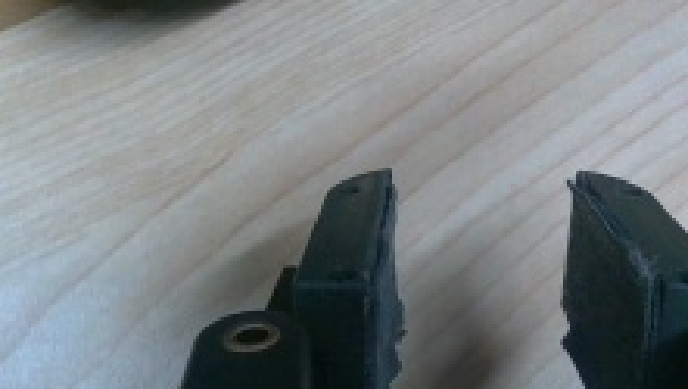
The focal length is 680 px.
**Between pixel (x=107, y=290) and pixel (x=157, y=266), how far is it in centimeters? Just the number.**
0.9

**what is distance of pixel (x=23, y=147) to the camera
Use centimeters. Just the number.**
13.9

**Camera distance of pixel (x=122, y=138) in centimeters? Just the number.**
14.0

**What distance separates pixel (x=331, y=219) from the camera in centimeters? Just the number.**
8.4

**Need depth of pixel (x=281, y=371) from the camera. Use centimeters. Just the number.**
6.5

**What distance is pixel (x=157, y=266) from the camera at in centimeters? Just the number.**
12.8

